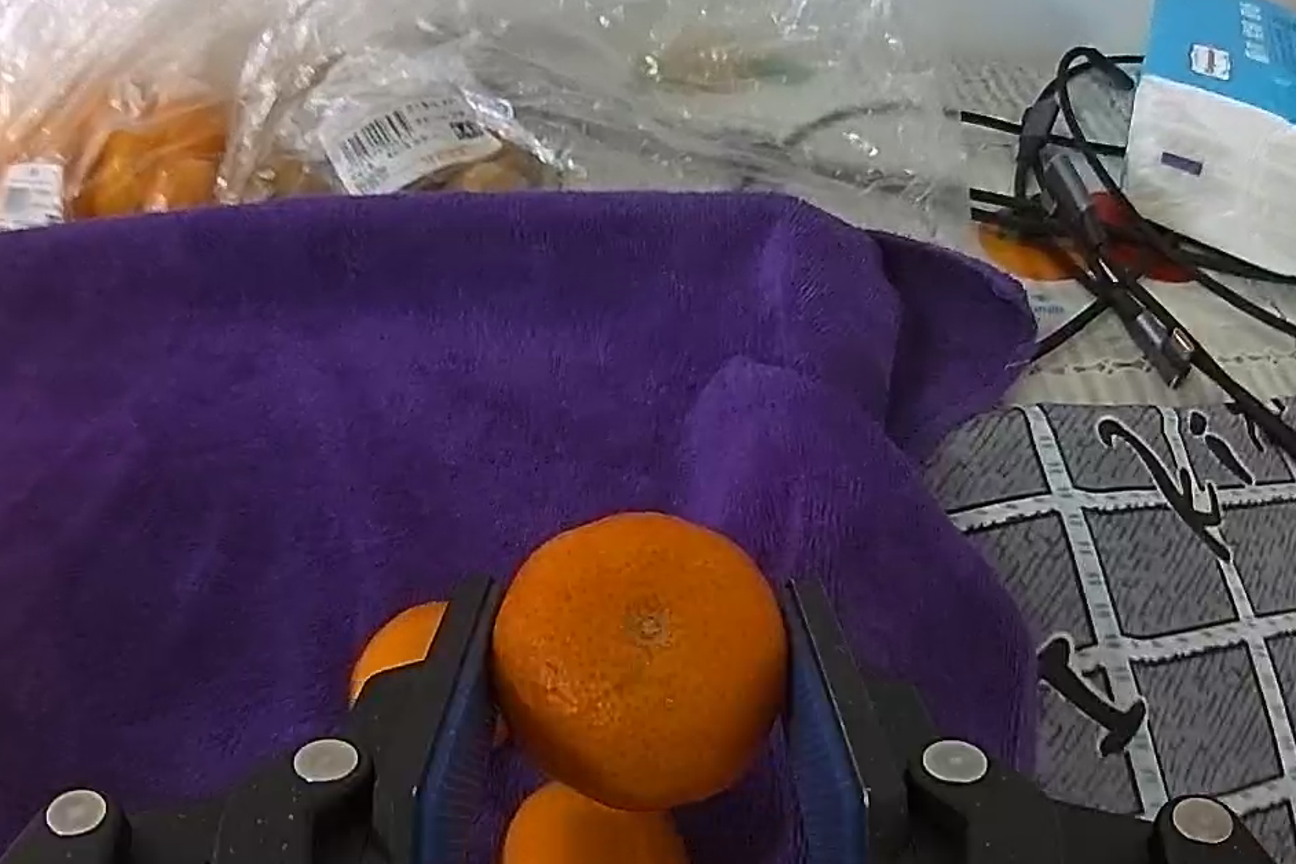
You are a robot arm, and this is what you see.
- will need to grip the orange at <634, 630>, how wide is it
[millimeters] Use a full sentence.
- In reality, the orange at <634, 630> is 36 mm wide.
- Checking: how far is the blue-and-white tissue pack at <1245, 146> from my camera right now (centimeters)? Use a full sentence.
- From the viewpoint of this photo, the blue-and-white tissue pack at <1245, 146> is 21.7 cm away.
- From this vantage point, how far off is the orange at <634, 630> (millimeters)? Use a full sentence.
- From the lens, the orange at <634, 630> is about 98 mm away.
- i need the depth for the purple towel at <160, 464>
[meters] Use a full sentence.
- Measured from the camera, the purple towel at <160, 464> is 0.209 m away.
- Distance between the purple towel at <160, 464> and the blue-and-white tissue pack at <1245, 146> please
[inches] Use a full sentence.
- The purple towel at <160, 464> and the blue-and-white tissue pack at <1245, 146> sit about 13.6 in from each other.
